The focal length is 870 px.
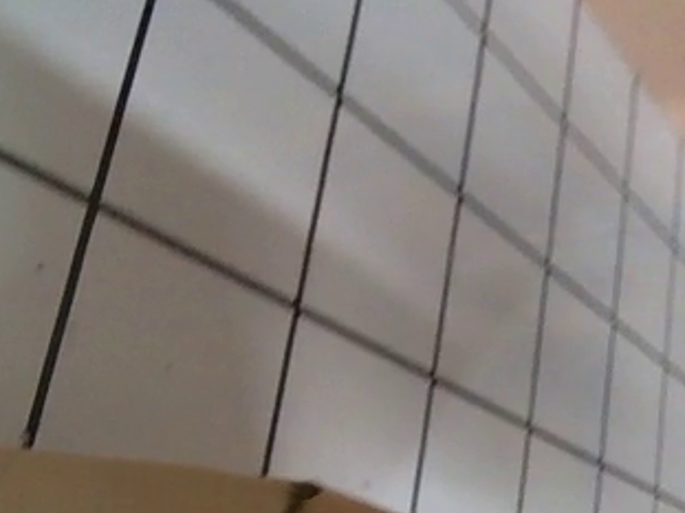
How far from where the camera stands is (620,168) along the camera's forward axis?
0.627 metres

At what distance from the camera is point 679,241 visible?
712 millimetres

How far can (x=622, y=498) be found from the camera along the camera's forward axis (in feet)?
1.905

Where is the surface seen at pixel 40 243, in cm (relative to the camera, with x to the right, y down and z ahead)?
(-9.3, -0.4, 27.3)

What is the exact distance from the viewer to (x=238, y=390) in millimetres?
328

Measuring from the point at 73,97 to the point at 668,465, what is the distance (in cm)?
53.7

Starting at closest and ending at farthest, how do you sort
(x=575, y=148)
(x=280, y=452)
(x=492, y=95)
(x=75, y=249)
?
(x=75, y=249), (x=280, y=452), (x=492, y=95), (x=575, y=148)

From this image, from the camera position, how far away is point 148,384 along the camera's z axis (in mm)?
298

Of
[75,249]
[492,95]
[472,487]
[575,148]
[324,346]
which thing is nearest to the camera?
[75,249]

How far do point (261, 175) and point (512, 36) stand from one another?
23.6 centimetres

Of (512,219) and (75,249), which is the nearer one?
(75,249)

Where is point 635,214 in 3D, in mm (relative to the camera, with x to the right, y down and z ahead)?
(216, -30, 641)

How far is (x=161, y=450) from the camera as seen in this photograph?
0.978 ft

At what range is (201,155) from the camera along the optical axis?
328 mm

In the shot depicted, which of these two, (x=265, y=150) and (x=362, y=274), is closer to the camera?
(x=265, y=150)

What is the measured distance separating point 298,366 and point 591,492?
283mm

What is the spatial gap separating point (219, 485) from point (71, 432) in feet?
0.471

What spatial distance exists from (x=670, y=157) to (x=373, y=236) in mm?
404

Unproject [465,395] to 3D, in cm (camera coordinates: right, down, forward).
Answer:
(6.4, 7.2, 44.6)

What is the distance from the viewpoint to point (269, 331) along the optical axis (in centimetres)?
34.4

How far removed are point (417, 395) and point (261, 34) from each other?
7.01 inches

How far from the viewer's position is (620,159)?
62.8cm
